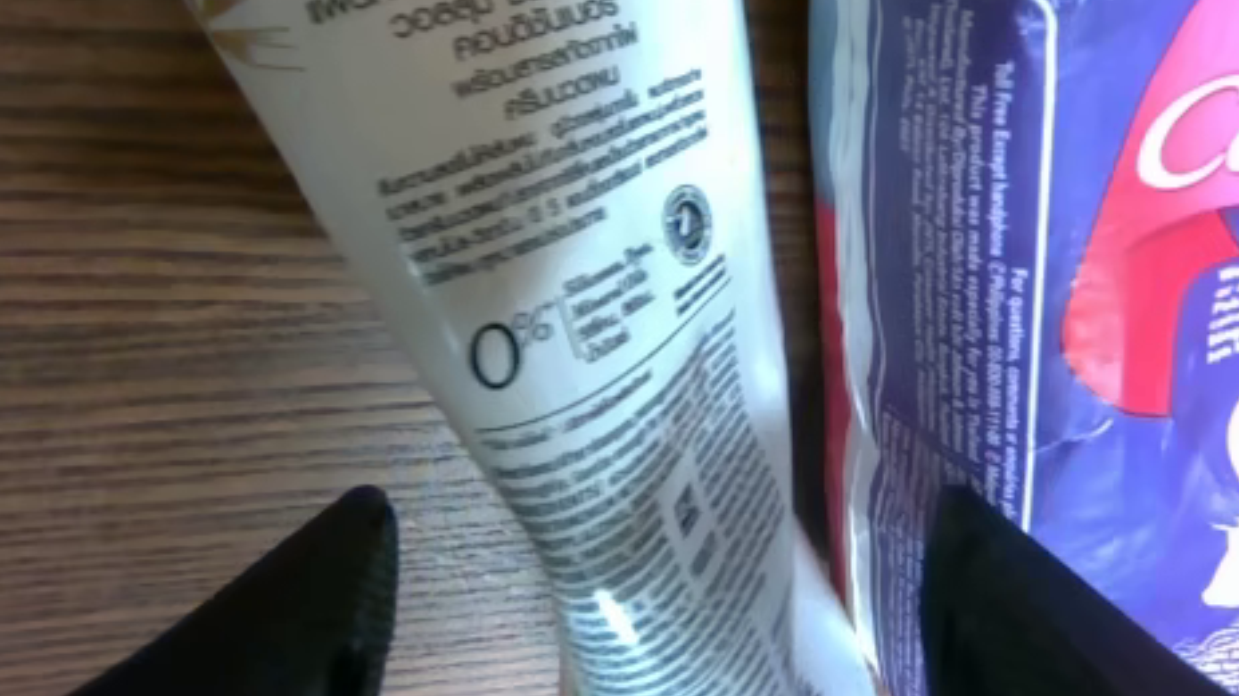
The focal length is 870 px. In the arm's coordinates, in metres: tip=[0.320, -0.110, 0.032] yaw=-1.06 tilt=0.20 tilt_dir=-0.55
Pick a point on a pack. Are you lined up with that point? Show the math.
Pack: pixel (1157, 41)
Where the gripper would land: (637, 534)
Gap right in the image ≈ 0.040 m
Gap up in the image ≈ 0.055 m
Image right, in the arm's axes = (cos(yaw), sin(yaw)) = (cos(-1.06), sin(-1.06)) = (0.489, -0.872)
Image up, in the arm's axes = (-sin(yaw), cos(yaw)) = (0.872, 0.489)
Move = gap right × image right + gap up × image up = 0.040 × (0.489, -0.872) + 0.055 × (0.872, 0.489) = (0.068, -0.008) m
New position = tip + move = (0.320, -0.110) + (0.068, -0.008) = (0.388, -0.118) m
Distance to move = √(0.068² + (-0.008)²) = 0.068 m
Lined up (within 0.02 m)? 0.068 ≥ 0.02, so no
